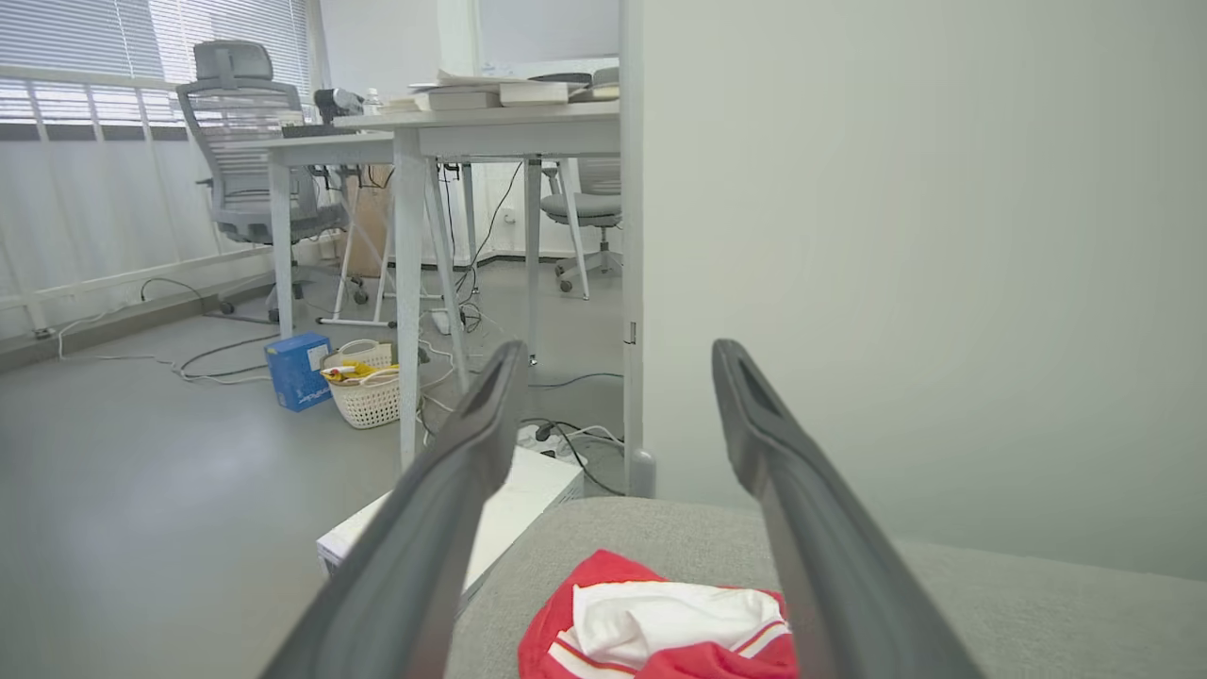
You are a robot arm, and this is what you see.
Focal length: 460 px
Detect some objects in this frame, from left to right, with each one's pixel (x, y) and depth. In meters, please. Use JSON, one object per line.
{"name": "gray office chair", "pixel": [235, 96], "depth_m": 1.782}
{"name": "blue box", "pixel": [294, 363], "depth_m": 1.326}
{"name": "white plastic basket", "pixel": [372, 402], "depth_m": 1.232}
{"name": "white book", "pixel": [430, 101], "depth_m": 0.722}
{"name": "white book", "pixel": [526, 92], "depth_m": 0.661}
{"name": "white desk", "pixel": [533, 134], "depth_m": 0.734}
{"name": "white box", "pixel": [536, 483], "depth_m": 0.778}
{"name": "red and white cloth", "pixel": [613, 617], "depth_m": 0.267}

